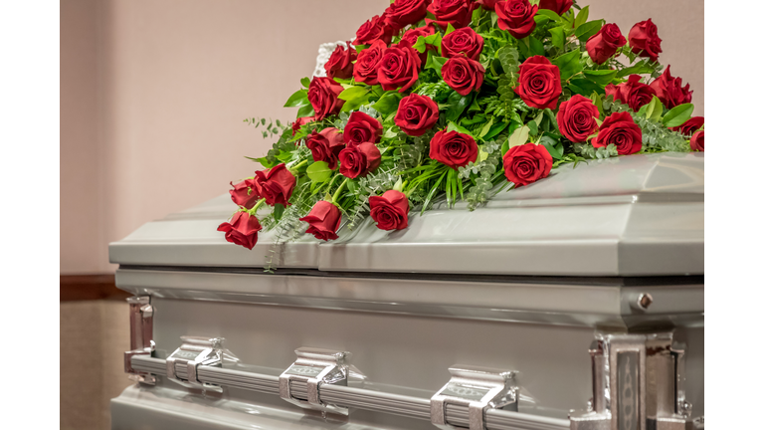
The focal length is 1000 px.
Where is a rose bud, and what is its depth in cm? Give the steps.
Pixel: (620, 133)
Edges: (600, 129), (641, 138)
Size in the image = sqrt((641 - 600)^2 + (138 - 129)^2) = 42 px
True size ≈ 6.4 cm
Distance = focal length * true size / size in the image = 1000 * 6.4 / 42 = 152.4 cm
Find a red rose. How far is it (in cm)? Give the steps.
Pixel: (539, 83)
Edges: (534, 56), (544, 107)
Size in the image = sqrt((544 - 534)^2 + (107 - 56)^2) = 52 px
True size ≈ 8.1 cm
Distance = focal length * true size / size in the image = 1000 * 8.1 / 52 = 155.8 cm
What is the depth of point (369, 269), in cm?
161.4
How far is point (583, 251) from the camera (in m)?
1.35
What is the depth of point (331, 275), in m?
1.70
